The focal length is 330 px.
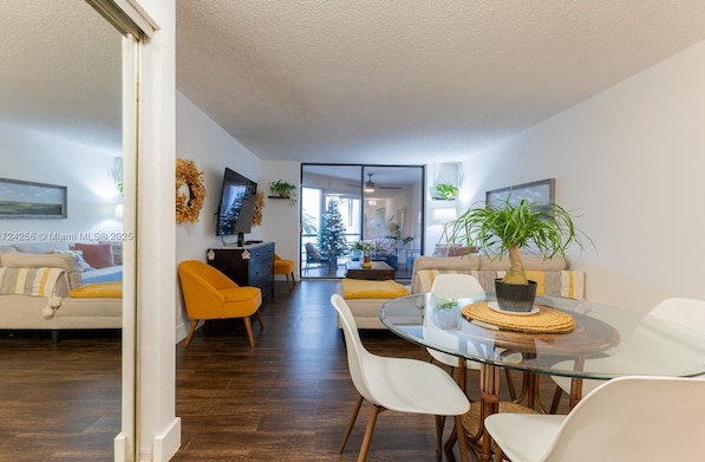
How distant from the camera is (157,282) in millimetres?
1628

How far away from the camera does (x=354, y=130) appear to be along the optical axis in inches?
176

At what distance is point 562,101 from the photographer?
11.0ft

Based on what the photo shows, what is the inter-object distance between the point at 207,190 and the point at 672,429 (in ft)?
13.5

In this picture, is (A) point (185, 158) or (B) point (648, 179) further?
(A) point (185, 158)

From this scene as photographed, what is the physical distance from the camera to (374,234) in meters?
7.29

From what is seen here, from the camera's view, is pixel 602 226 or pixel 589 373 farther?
pixel 602 226

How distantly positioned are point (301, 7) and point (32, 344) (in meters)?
2.10

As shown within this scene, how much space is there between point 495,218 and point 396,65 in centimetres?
168

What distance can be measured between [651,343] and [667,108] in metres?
2.21

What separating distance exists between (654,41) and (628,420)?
2.65 metres

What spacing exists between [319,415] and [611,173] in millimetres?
3260

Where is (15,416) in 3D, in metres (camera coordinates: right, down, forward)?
(-1.34, 0.74, 1.35)

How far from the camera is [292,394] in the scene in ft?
7.49

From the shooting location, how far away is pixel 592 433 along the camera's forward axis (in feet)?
2.79

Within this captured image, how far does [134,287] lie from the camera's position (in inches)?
63.7

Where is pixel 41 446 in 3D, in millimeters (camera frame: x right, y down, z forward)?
(-1433, 995, 1559)

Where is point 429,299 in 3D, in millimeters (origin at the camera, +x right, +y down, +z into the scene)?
(469, 418, 2018)

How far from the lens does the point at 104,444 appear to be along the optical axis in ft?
5.17

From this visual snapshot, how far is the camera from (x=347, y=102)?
3.43m

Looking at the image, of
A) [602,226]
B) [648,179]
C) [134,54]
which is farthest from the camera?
[602,226]

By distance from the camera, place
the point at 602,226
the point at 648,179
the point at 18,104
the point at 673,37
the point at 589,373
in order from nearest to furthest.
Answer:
1. the point at 589,373
2. the point at 18,104
3. the point at 673,37
4. the point at 648,179
5. the point at 602,226

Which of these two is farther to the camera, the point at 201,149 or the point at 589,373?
the point at 201,149
